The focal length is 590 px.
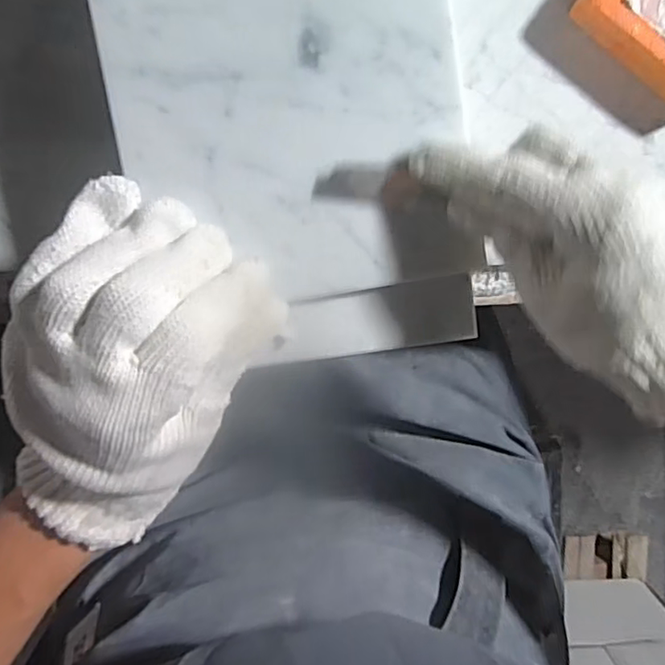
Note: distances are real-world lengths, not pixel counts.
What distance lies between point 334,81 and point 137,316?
0.13m

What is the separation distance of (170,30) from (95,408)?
156 mm

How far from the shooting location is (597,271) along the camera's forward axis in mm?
215

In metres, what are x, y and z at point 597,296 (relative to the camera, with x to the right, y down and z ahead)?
(0.102, -0.015, 0.219)

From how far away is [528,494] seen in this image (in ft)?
1.42

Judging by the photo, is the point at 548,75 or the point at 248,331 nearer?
the point at 248,331

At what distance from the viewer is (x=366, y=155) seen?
9.95 inches

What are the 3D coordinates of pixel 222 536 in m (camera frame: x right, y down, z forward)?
(-0.061, 0.113, 0.357)

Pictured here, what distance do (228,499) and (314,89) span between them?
0.26m

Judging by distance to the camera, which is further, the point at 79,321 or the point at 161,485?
the point at 161,485

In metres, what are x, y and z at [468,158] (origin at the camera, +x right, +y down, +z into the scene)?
(0.055, -0.071, 0.229)

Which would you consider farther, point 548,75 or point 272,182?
point 548,75

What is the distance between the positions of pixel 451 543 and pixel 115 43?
0.31m

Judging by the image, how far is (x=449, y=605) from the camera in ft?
1.04

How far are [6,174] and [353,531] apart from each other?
26.8cm

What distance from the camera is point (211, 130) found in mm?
251

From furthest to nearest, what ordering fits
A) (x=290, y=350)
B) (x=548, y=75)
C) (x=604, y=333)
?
(x=548, y=75) → (x=290, y=350) → (x=604, y=333)

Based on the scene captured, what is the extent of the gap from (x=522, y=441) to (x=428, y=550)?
0.466ft

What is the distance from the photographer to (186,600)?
33.1 cm

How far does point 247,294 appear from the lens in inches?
9.57

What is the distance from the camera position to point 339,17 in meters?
0.24

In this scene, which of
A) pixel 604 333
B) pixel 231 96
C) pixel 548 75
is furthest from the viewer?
pixel 548 75

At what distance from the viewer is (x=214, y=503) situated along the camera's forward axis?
1.287ft
